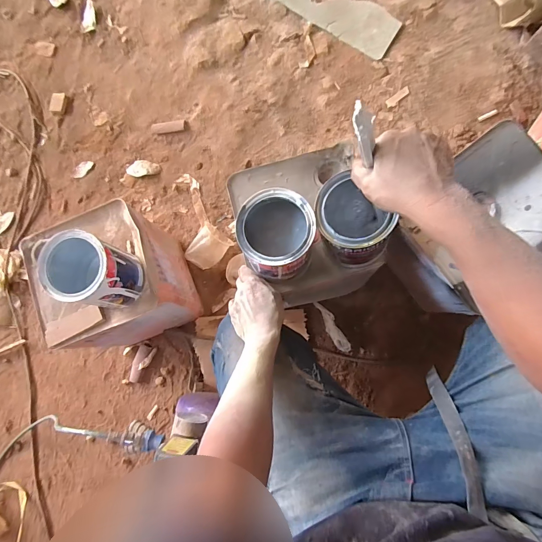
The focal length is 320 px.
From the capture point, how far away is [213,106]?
3.017 ft

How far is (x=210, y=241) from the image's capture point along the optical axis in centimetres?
80.4

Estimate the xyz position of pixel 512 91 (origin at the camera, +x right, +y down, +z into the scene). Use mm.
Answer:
(572, -419, 818)

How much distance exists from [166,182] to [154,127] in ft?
0.564

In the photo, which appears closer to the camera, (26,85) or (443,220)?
(443,220)

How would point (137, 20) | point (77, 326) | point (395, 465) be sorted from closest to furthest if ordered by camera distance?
point (395, 465) → point (77, 326) → point (137, 20)

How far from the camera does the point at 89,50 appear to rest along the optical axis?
3.450 ft

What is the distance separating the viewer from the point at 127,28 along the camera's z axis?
3.415 ft

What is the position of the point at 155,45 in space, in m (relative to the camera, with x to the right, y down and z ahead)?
(-0.333, -0.639, 0.998)

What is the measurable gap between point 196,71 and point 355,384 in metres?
0.930

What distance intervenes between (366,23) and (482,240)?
33.37 inches

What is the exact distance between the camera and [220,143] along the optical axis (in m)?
0.909

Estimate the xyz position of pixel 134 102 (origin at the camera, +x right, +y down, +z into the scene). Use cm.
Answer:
(-39.5, -48.0, 98.7)

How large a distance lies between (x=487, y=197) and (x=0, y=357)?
1.226m

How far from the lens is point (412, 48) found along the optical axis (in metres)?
0.863

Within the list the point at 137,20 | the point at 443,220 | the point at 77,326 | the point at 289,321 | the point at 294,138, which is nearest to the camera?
the point at 443,220

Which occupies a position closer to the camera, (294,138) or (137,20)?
(294,138)

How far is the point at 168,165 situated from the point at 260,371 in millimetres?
718

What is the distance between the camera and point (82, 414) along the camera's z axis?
826 mm

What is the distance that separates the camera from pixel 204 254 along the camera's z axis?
2.672 feet

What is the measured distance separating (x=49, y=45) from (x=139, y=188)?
592 mm

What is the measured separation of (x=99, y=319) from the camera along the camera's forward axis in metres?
0.593

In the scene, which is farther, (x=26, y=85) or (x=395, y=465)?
(x=26, y=85)
